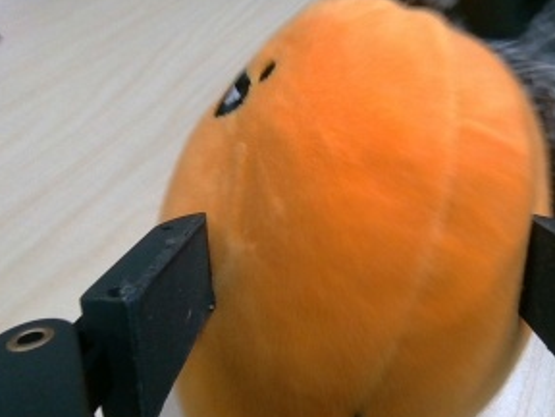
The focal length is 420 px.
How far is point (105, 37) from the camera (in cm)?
35.3
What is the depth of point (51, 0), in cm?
40.3
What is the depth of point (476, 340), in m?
0.10
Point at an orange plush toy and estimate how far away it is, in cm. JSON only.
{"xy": [361, 172], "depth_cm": 9.0}
